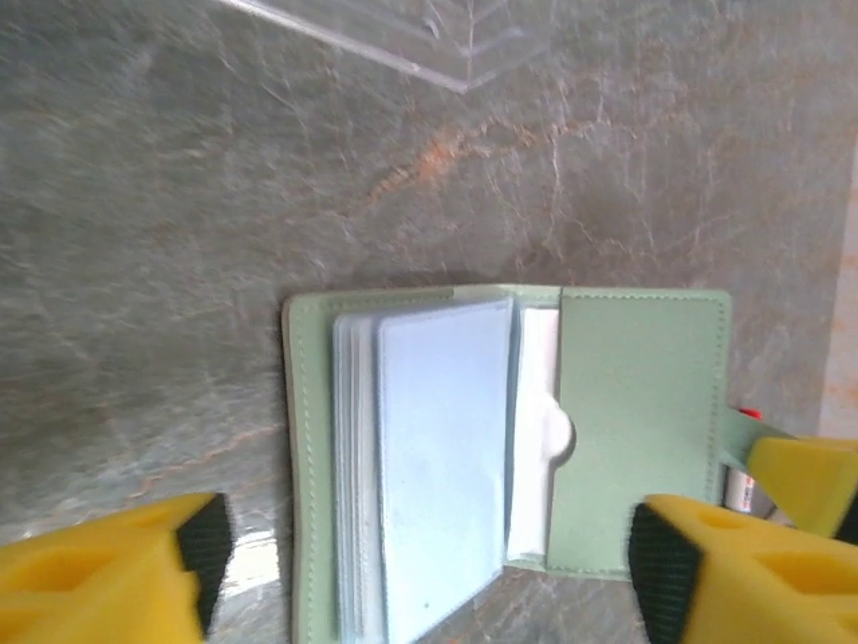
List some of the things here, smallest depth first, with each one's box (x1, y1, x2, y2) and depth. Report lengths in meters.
- clear plastic container: [221, 0, 554, 93], 0.160 m
- green card holder wallet: [283, 284, 774, 643], 0.177 m

